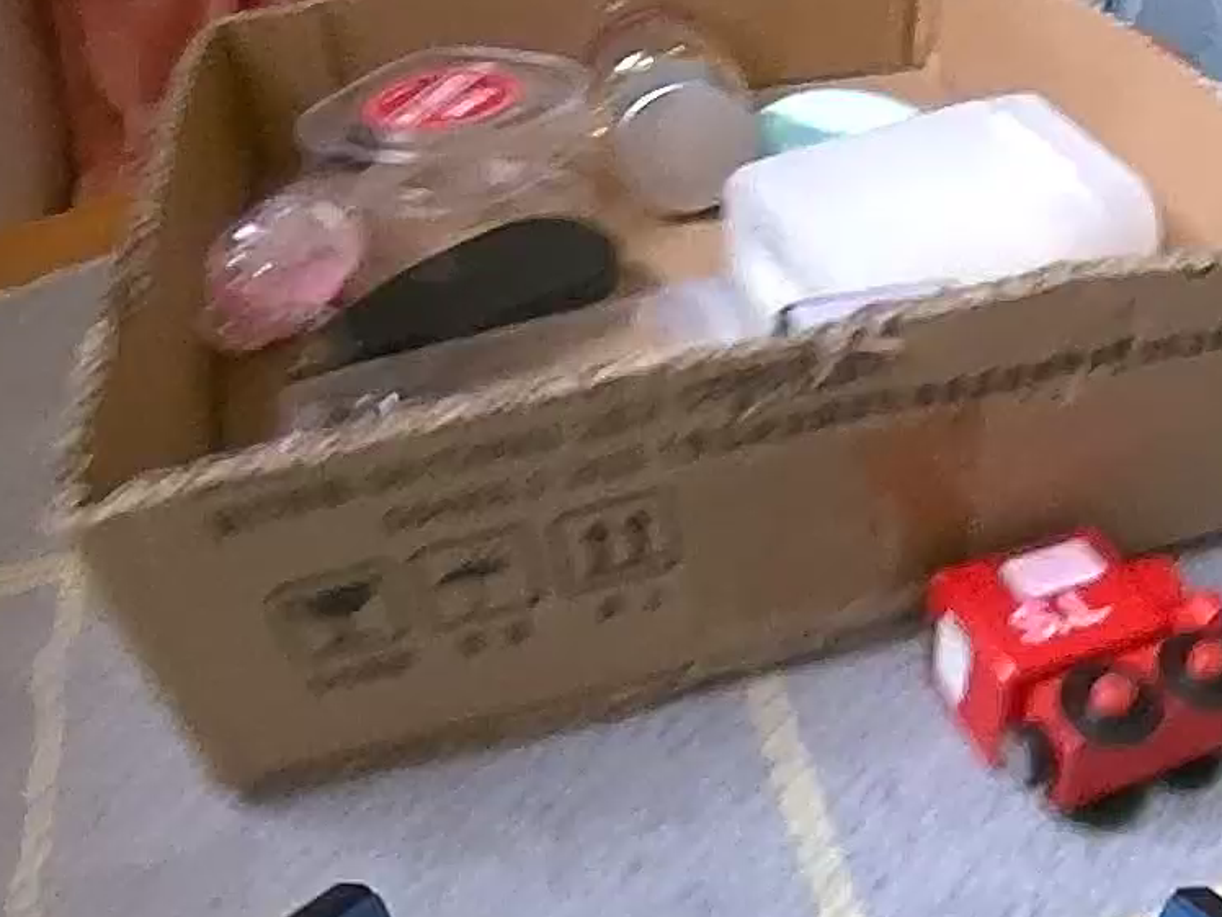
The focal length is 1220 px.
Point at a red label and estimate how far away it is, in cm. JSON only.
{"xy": [474, 92], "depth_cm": 30.6}
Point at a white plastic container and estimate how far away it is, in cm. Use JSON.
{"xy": [992, 188], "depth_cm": 25.6}
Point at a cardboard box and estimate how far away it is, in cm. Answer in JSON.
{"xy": [602, 535], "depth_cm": 19.9}
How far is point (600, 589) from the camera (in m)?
0.208
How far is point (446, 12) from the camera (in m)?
0.345
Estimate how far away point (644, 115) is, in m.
0.303
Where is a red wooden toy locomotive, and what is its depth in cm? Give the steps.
Pixel: (1082, 667)
Edge pixels: (1063, 537), (1132, 791)
Span in the image = sqrt((1132 - 1063)^2 + (791 - 537)^2) = 263 px
True span ≈ 4.9 cm
Depth = focal length * true span / span in the image = 1220 * 4.9 / 263 = 22.7 cm
